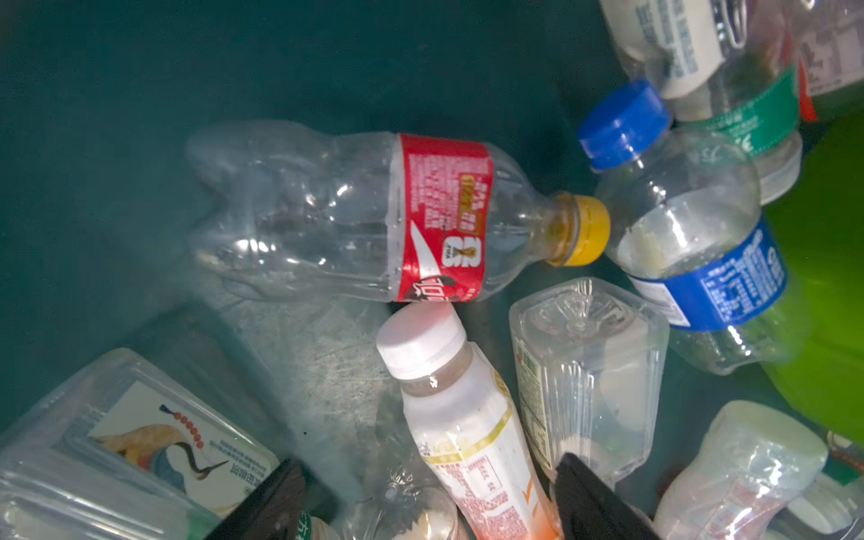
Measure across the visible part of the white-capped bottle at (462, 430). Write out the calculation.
Physical size: about 4.8 cm
Edge pixels: (417, 448), (516, 409)
Apparent size = sqrt((516 - 417)^2 + (448 - 409)^2) = 106 px
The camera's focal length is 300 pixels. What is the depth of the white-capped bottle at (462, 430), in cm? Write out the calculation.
Depth = focal length * physical size / apparent size = 300 * 4.8 / 106 = 13.6 cm
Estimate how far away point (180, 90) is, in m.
0.12
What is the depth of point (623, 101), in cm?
12.0
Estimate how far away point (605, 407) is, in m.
0.14
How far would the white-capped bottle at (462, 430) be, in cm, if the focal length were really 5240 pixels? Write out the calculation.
Depth = focal length * physical size / apparent size = 5240 * 4.8 / 106 = 237.3 cm
